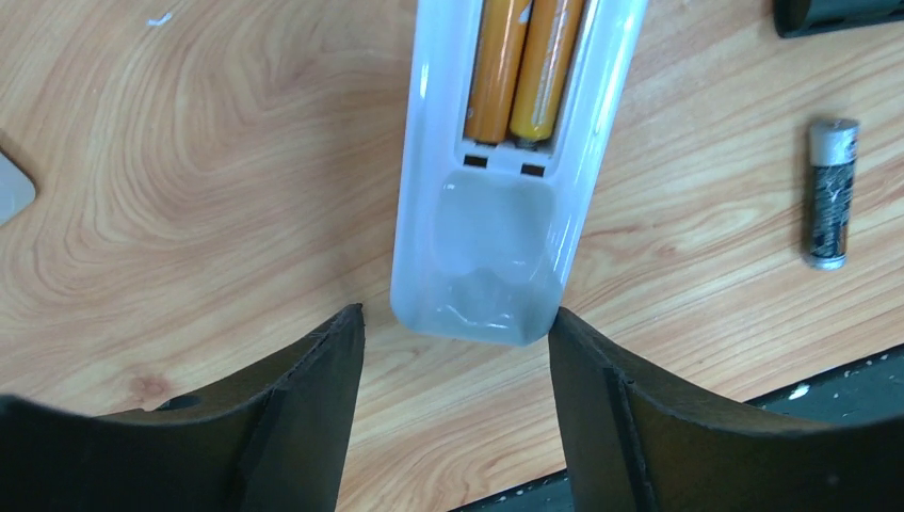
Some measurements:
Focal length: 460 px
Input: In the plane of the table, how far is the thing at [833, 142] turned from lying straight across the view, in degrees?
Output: 73
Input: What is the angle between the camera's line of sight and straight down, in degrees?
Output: 27
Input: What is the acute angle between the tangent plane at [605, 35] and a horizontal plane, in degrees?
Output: 3
